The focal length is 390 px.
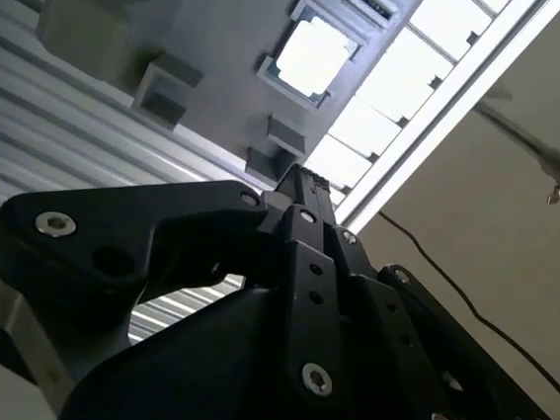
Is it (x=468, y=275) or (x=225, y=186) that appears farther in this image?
(x=468, y=275)

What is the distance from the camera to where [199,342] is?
6.9 cm

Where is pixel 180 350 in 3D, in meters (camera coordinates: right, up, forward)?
(-0.017, -0.024, 0.066)

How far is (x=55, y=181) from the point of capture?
362 mm

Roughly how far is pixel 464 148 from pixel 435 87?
3.286ft

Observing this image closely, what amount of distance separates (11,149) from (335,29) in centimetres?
29.4

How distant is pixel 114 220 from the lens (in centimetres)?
7.9

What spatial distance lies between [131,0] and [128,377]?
0.602 feet

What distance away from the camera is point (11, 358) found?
76 millimetres

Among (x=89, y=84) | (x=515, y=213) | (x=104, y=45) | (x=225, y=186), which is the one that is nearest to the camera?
(x=225, y=186)

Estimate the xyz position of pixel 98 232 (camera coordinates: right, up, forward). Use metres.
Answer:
(-0.034, -0.004, 0.074)

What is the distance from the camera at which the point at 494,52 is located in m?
0.295

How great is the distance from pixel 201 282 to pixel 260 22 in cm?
23.5

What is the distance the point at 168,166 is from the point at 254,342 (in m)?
0.301

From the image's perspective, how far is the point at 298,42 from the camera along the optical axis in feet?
0.902

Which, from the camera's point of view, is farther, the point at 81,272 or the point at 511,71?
the point at 511,71

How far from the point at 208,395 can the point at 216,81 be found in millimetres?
278

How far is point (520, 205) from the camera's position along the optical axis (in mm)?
1303

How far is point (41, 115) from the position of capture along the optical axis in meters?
0.328

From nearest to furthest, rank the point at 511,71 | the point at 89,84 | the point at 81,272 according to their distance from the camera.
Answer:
the point at 81,272 < the point at 89,84 < the point at 511,71

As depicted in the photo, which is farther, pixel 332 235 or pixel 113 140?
pixel 113 140

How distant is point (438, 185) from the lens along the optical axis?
4.175 feet

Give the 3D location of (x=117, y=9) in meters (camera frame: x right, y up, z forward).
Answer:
(-0.067, 0.083, 0.161)
